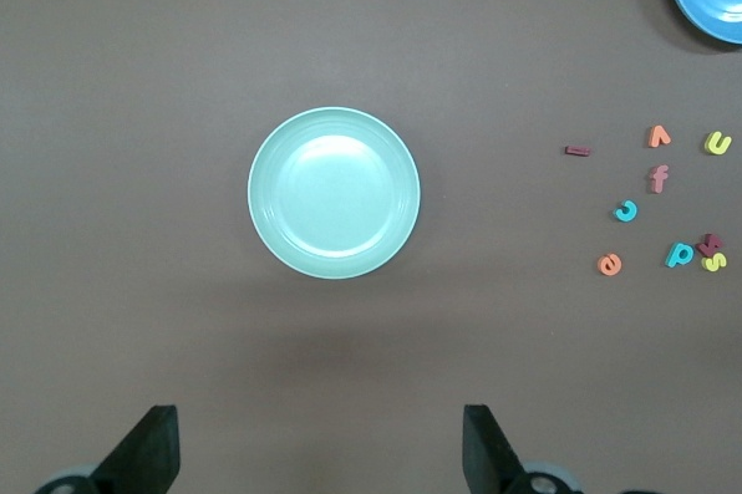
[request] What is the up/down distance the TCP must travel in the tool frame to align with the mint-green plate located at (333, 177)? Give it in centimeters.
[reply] Up: 9.2 centimeters
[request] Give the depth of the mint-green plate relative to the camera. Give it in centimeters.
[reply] ~57.0 centimeters
